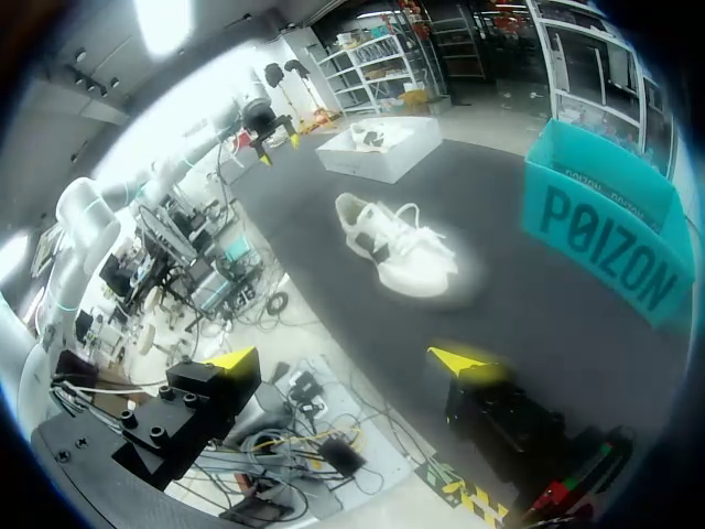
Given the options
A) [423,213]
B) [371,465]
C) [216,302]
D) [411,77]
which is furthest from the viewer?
[411,77]

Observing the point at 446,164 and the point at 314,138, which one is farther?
the point at 314,138

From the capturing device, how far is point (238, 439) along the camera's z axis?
0.815 metres

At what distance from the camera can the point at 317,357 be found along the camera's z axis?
3.779 ft

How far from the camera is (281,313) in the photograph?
63.38 inches

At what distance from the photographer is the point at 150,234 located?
1.531 m

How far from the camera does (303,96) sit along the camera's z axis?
153.18 inches

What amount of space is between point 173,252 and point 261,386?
1551 millimetres

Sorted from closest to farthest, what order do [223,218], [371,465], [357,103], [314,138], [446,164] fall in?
[446,164] → [371,465] → [314,138] → [223,218] → [357,103]

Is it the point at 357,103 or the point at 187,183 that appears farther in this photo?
the point at 357,103

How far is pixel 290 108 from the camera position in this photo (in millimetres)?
3903

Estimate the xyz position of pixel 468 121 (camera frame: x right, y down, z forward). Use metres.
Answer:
(1.611, -1.892, 2.280)

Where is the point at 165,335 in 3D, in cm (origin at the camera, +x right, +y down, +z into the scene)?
(-223.3, 85.3, 217.1)

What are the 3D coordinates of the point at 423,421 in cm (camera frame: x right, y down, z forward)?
(11.1, 21.9, 26.3)

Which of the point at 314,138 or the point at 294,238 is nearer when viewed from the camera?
the point at 294,238

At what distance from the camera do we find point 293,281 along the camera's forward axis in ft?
1.834

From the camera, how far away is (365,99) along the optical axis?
412.7cm

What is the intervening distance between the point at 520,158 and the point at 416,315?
22.27 inches

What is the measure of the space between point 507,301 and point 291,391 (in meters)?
1.054

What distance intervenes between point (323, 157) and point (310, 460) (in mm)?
1296

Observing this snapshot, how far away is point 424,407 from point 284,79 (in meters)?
5.336

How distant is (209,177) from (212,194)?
0.330m

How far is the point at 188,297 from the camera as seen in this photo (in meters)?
1.756
